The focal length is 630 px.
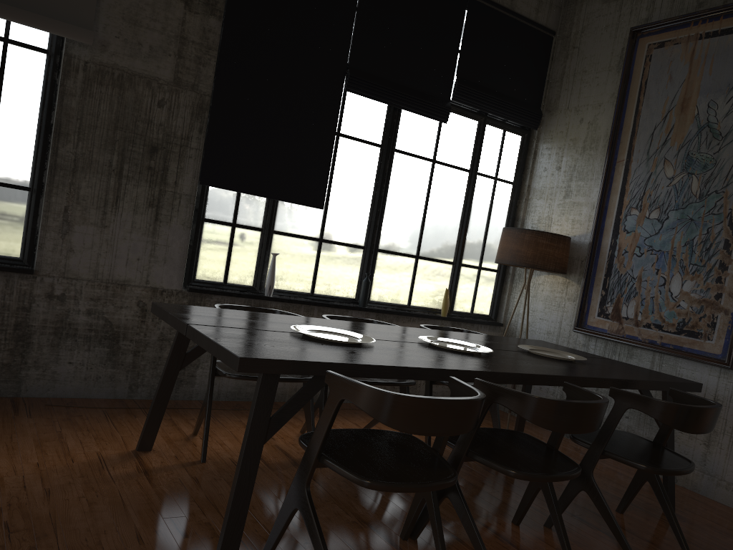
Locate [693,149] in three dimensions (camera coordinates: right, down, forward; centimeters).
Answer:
(295, -131, 571)

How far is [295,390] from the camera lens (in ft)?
20.3

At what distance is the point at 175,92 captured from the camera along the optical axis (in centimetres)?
519

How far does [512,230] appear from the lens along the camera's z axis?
652 centimetres

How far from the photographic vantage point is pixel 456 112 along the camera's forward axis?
6823 millimetres

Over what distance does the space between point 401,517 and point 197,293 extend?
108 inches

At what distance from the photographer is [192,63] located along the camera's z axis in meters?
5.23

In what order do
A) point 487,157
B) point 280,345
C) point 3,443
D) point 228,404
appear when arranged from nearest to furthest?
1. point 280,345
2. point 3,443
3. point 228,404
4. point 487,157

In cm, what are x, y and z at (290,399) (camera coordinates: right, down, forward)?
(-37, 51, 307)

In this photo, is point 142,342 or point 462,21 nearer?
point 142,342

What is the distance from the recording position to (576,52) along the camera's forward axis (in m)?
7.05

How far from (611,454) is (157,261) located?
3.77 metres

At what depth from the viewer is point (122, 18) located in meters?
4.91

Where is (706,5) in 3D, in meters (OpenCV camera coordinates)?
(3.12, -2.66, 5.82)

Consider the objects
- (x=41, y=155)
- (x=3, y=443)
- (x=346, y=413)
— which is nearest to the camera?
(x=3, y=443)

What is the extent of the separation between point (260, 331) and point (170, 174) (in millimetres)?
2261

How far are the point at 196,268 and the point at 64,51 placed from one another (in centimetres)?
196

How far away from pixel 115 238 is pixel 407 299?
3.06 m

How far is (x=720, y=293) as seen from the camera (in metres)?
5.37

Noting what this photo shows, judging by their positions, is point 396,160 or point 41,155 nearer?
point 41,155

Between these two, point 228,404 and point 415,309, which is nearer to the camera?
point 228,404

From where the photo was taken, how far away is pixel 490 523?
4.00 m

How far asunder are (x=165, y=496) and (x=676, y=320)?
4.53 m
